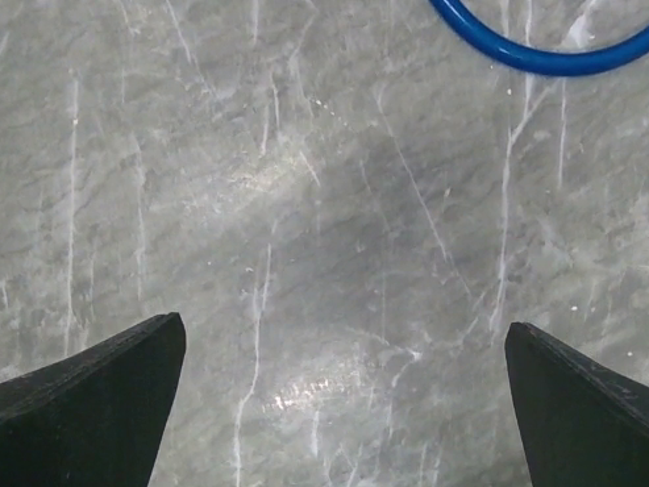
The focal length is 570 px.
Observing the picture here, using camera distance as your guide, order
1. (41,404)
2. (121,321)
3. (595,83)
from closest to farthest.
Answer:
(41,404) → (595,83) → (121,321)

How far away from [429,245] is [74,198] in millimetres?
193

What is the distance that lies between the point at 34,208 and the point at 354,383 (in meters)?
0.198

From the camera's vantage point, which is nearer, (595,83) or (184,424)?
(595,83)

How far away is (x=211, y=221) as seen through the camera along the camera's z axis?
31.3 cm

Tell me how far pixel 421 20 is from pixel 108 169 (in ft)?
0.599

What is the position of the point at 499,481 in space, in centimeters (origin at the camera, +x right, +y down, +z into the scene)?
(10.5, 14.2, 32.6)

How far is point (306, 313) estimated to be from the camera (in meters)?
0.318

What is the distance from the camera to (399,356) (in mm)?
319

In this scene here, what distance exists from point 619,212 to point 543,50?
9.8 cm

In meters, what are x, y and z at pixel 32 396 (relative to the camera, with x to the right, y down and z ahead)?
(-0.046, 0.024, 0.092)

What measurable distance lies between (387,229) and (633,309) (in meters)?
0.149

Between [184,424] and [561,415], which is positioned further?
[184,424]

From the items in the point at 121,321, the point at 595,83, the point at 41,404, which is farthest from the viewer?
the point at 121,321

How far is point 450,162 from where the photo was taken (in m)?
0.305

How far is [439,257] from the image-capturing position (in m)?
0.311

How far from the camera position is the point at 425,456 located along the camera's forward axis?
1.069 feet

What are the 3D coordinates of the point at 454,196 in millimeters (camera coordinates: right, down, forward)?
(72, -25, 307)

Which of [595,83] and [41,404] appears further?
[595,83]

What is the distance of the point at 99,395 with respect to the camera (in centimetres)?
10.6

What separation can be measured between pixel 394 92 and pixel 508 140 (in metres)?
0.067

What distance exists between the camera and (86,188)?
313 millimetres

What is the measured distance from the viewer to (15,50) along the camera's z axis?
30.6 cm
